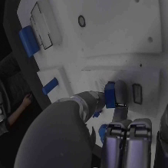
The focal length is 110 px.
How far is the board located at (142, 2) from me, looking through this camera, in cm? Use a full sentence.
Looking through the camera, the board located at (142, 2) is about 7.2 cm away.
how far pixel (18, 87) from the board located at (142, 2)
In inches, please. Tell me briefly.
Straight-line distance, pixel (18, 87) to the board located at (142, 2): 37.0 in.
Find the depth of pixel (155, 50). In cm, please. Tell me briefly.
Pixel (155, 50) sits 8.1 cm from the camera.
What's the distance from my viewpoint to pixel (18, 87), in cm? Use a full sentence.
Seen from the camera, pixel (18, 87) lies at a depth of 79.5 cm.
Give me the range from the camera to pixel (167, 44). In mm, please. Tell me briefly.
In camera coordinates, pixel (167, 44) has a depth of 76 mm.
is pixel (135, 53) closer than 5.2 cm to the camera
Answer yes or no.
No.
